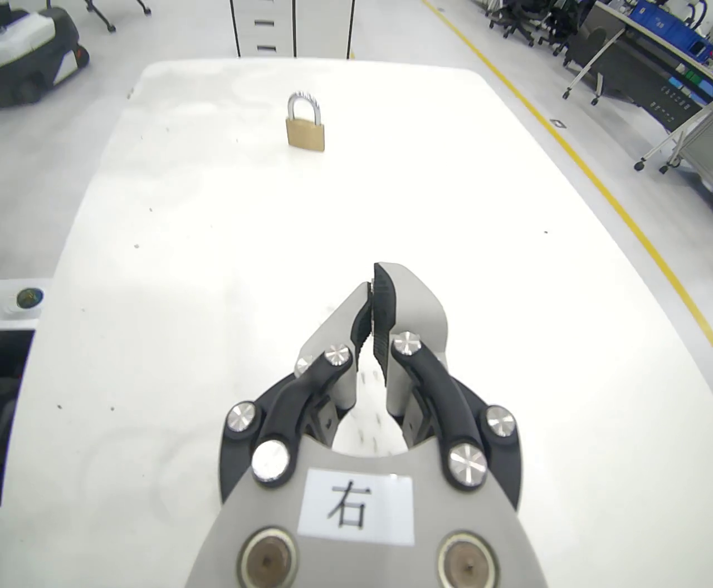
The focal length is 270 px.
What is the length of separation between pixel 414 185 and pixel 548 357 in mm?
224

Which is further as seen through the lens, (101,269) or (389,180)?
(389,180)

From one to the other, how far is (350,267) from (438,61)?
9.325 feet

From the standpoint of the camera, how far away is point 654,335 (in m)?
0.249

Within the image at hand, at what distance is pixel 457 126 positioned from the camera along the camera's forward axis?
1.313 feet

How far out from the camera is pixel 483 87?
0.487 m

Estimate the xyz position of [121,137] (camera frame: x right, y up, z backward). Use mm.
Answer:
(-305, 175, -310)

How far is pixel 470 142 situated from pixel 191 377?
435 millimetres

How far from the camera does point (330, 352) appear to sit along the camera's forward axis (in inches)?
3.35

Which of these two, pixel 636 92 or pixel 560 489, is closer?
pixel 560 489

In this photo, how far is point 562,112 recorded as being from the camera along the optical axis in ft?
7.021

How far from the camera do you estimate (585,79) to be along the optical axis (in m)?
2.674

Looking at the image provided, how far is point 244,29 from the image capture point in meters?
1.381

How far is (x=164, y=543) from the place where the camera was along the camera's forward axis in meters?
0.132

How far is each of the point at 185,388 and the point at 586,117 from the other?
3.205 metres

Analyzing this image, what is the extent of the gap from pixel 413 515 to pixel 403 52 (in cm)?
302.6

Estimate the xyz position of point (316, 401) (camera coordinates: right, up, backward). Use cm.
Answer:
(-1.3, -3.5, -7.4)

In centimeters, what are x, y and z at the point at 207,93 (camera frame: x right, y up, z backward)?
(-23.0, 27.1, -37.6)

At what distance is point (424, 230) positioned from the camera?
28.0cm

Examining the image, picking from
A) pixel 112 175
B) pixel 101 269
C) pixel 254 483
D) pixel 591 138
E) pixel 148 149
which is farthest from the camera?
pixel 591 138

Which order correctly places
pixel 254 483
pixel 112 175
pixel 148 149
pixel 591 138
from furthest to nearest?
pixel 591 138 → pixel 148 149 → pixel 112 175 → pixel 254 483

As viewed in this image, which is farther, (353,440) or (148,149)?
(148,149)

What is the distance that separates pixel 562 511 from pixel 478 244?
0.227 m
